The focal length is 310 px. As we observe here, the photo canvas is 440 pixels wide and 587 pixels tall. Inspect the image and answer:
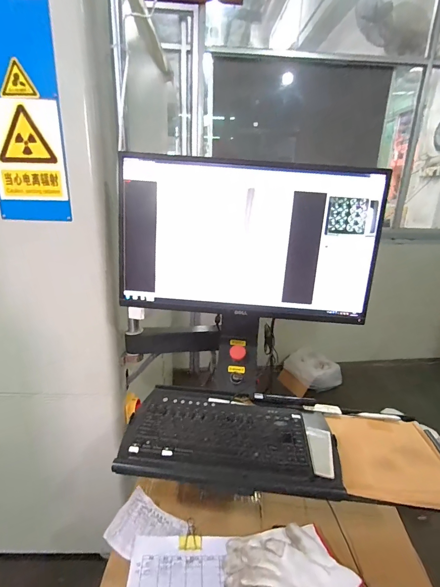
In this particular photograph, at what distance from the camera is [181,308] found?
73.0cm

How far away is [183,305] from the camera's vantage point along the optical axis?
28.33 inches

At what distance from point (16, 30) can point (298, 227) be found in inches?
25.89

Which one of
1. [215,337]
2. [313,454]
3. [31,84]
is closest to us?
[313,454]

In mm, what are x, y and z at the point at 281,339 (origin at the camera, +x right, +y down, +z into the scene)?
(384, 286, 1960)

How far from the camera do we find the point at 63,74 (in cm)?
61.9

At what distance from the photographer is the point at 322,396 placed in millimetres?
1956

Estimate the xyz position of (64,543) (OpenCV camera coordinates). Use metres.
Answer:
(-0.499, 0.802, 1.006)

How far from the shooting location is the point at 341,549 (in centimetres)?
57.5

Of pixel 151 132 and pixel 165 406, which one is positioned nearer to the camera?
pixel 165 406

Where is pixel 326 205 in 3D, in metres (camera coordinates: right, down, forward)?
(0.217, -0.178, 0.635)

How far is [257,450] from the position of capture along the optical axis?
20.93 inches

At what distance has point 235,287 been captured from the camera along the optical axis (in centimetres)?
71.0

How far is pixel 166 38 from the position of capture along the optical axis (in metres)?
1.710

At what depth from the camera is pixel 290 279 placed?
2.213 feet

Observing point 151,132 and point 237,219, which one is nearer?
point 237,219

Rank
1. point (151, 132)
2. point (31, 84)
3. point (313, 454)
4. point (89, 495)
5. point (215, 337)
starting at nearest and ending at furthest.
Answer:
point (313, 454), point (31, 84), point (215, 337), point (89, 495), point (151, 132)

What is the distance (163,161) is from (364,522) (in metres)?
0.808

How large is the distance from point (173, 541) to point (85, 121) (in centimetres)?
84.3

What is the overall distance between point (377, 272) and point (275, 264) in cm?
229.5

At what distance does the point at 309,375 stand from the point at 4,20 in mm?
1938

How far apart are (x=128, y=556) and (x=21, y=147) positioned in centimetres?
82.6
